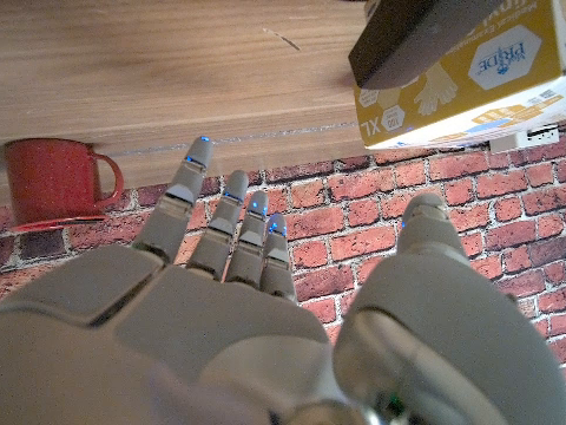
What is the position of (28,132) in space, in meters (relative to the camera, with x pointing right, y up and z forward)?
(-0.238, 0.069, 0.233)

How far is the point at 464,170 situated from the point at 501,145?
0.379 ft

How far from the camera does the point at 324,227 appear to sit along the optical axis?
0.666m

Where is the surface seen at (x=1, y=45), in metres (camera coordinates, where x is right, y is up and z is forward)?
(-0.152, 0.083, 0.136)

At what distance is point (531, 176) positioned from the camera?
806mm

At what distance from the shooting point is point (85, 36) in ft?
0.465

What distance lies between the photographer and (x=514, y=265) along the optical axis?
77.6cm

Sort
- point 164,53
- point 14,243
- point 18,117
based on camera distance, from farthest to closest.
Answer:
point 14,243
point 18,117
point 164,53

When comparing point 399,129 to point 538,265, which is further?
point 538,265

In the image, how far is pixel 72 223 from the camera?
0.282 meters

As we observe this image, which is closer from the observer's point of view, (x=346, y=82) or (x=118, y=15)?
(x=118, y=15)

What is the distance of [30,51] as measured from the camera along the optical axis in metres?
0.144

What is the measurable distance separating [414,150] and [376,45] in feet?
2.279

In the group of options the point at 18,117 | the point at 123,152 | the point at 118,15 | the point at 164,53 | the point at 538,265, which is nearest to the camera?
the point at 118,15

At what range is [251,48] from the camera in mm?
183

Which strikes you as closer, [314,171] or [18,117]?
[18,117]

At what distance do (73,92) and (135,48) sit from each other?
72mm

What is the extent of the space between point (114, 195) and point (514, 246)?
3.215 ft

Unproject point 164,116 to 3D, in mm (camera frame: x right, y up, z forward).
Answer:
(-117, 87, 254)

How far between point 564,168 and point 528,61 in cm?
96.6

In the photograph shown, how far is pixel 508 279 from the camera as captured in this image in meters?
0.770

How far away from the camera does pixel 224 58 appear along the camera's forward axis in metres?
0.187
